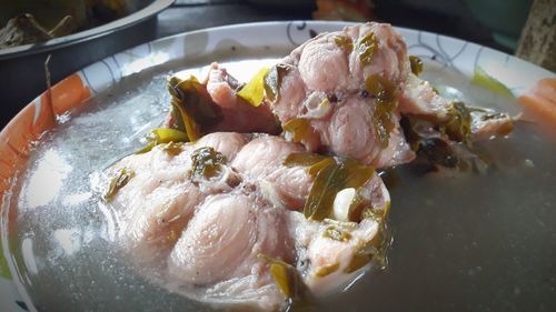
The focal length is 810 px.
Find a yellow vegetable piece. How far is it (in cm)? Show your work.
Pixel: (255, 88)
Edges: (248, 101), (265, 68)
Apparent size = √((265 - 248)² + (101 - 68)²) = 37 px
True size ≈ 1.5 cm
Distance = focal length × true size / apparent size = 810 × 1.5 / 37 = 32.8 cm
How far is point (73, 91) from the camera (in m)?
0.355
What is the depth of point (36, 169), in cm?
31.2
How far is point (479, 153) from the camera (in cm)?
34.0
